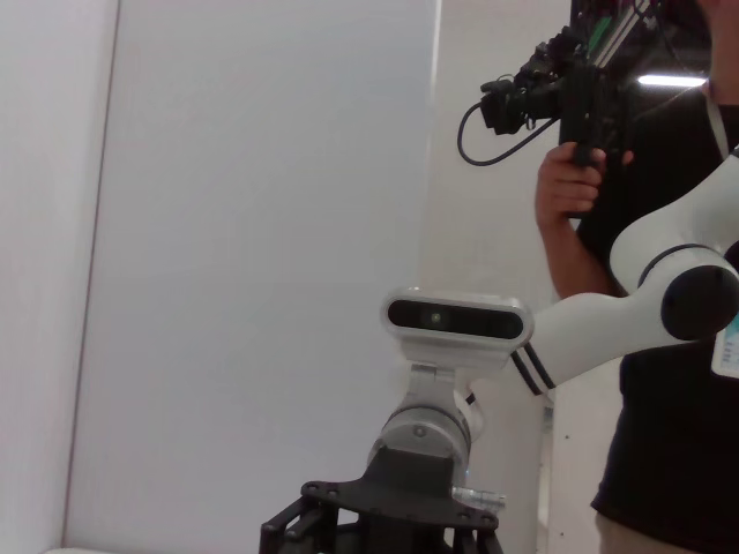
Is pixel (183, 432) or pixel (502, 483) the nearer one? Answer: pixel (183, 432)
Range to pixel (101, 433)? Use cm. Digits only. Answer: 80.8
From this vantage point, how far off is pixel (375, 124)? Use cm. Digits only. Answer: 80.7
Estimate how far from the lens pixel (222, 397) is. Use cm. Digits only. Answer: 80.2
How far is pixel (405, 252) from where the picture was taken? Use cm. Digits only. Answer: 79.8
